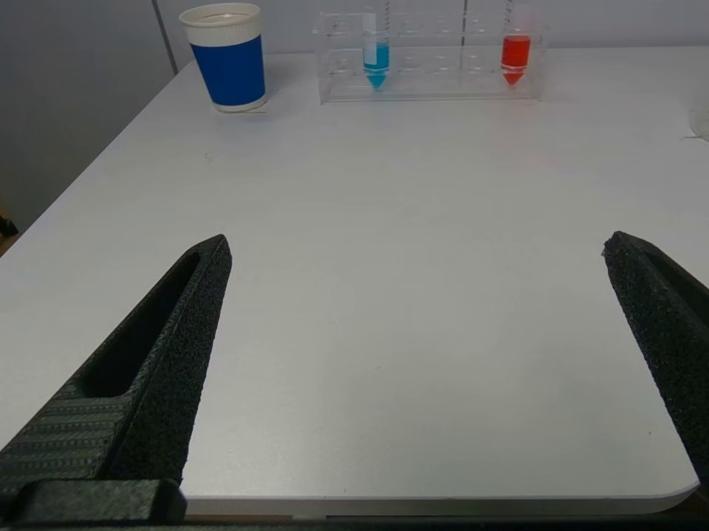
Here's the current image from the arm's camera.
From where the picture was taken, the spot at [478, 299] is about 298 millimetres away.
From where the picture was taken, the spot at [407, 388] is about 255 millimetres away.
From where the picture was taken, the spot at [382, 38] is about 514 millimetres away.
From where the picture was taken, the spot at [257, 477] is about 227 millimetres away.
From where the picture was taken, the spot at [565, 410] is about 237 millimetres away.
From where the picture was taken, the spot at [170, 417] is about 86 millimetres away.
